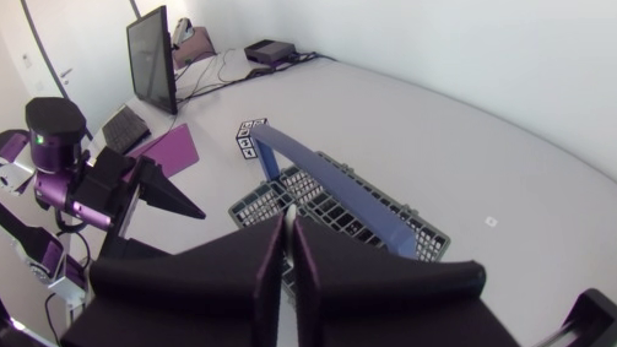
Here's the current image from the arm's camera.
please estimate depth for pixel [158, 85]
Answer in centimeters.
87.3 cm
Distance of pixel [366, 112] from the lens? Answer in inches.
24.9 in
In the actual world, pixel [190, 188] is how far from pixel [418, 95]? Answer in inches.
23.1 in
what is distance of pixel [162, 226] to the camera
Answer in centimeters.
50.8 cm
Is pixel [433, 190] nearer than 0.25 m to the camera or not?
no
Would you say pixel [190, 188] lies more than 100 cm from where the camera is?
no
